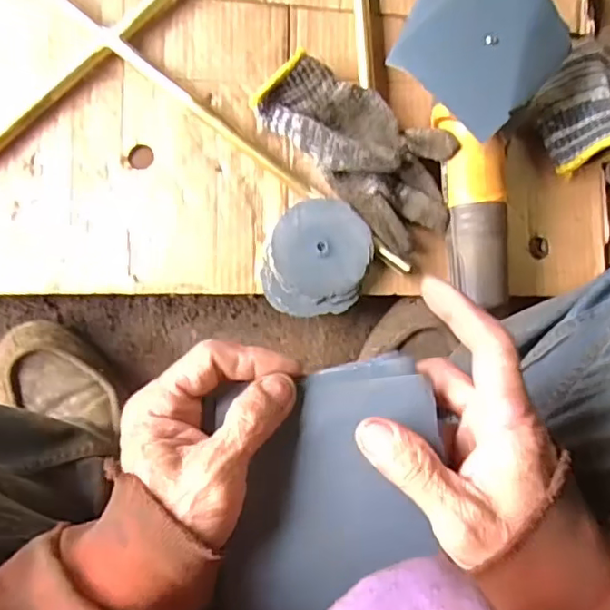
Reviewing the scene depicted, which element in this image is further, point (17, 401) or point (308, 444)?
point (17, 401)

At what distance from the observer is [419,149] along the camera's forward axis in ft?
1.881

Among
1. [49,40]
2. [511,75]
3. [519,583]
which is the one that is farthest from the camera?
[49,40]

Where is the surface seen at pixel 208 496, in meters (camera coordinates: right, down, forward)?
(-0.045, 0.089, 0.271)

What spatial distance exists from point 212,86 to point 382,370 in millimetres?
385

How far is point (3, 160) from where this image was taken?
557mm

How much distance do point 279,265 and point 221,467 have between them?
12.46 inches

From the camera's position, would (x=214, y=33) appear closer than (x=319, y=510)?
No

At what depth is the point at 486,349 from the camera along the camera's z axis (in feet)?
0.957

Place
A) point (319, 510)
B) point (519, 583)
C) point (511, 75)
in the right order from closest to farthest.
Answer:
point (519, 583)
point (319, 510)
point (511, 75)

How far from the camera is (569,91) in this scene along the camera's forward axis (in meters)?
0.579

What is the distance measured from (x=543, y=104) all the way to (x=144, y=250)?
0.422m

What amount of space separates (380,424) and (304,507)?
0.063 meters

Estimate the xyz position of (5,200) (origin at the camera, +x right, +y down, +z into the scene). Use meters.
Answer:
(-0.284, -0.100, 0.556)

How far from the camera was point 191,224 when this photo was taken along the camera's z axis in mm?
574

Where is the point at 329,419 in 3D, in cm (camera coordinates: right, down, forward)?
(1.3, 6.1, 30.8)

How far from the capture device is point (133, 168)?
0.573m

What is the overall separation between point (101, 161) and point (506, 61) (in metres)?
0.386

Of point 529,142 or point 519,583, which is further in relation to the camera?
point 529,142

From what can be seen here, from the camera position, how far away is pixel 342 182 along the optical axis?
572 mm

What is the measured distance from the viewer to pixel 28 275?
0.559 m

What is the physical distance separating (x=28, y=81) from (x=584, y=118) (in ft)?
1.776

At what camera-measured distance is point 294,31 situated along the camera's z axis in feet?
1.936
